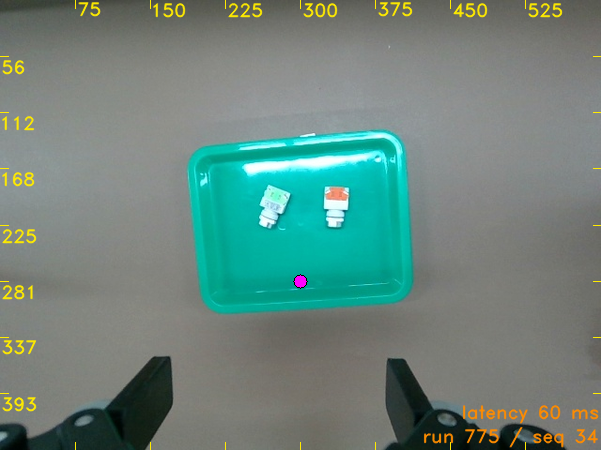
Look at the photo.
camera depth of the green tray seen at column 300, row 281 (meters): 0.59
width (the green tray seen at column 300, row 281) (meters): 0.33
